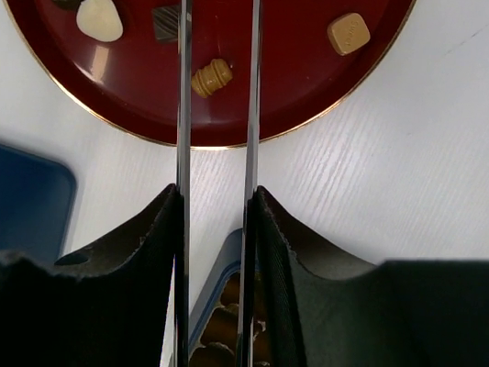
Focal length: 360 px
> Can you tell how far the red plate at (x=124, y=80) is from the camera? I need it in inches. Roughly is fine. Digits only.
11
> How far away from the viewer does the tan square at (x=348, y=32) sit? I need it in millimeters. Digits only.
258
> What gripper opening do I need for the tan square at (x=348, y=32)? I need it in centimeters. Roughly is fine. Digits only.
3
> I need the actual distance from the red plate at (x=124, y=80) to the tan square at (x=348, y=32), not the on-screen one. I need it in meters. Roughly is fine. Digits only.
0.17
